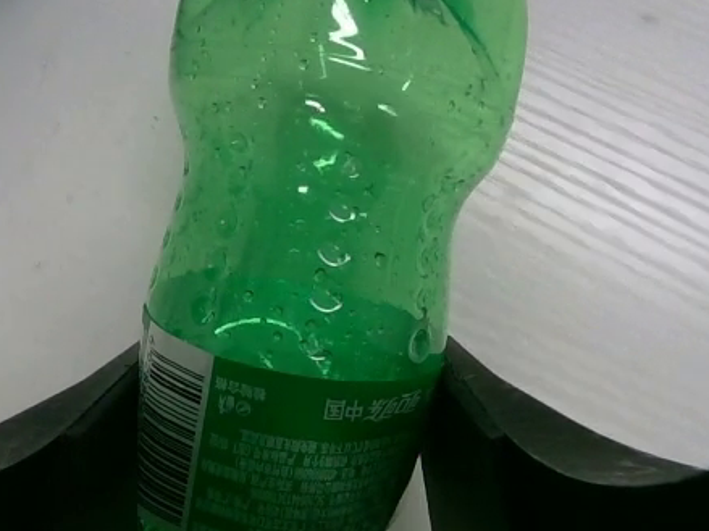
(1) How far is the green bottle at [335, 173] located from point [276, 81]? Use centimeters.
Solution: 1.7 centimeters
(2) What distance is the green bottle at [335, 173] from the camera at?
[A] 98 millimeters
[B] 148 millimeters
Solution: A
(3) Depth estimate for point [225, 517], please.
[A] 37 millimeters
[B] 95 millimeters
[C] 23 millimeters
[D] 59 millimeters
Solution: B
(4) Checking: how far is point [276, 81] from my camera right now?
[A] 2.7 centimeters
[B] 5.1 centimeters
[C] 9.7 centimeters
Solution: C
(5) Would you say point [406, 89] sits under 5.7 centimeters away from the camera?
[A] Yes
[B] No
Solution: B
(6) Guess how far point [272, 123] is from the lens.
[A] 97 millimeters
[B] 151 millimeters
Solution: A
